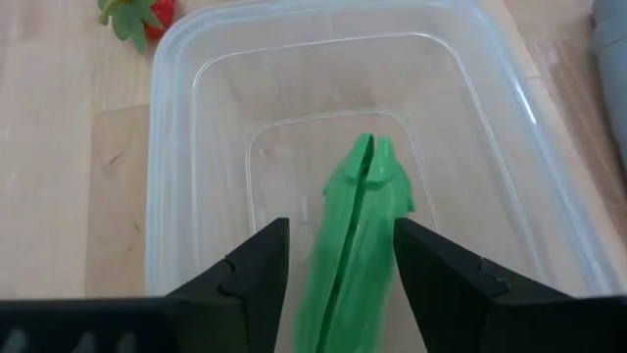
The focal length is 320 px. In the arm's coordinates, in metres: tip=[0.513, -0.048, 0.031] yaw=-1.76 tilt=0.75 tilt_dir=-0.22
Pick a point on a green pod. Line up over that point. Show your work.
Green pod: pixel (359, 221)
Spot straight below the gripper: (344, 235)
Gap right in the picture ≈ 0.005 m
Gap up in the picture ≈ 0.005 m
Picture right, in the arm's axes = (cos(yaw), sin(yaw)) = (cos(-1.76), sin(-1.76)) = (-0.188, -0.982)
Picture up, in the arm's axes = (-sin(yaw), cos(yaw)) = (0.982, -0.188)
Move = gap right × picture right + gap up × picture up = 0.005 × (-0.188, -0.982) + 0.005 × (0.982, -0.188) = (0.004, -0.006) m
New position = tip + move = (0.513, -0.048) + (0.004, -0.006) = (0.517, -0.054) m
Distance to move = √(0.004² + (-0.006)²) = 0.007 m
Lined up already (within 0.02 m)? 0.007 < 0.02, so yes
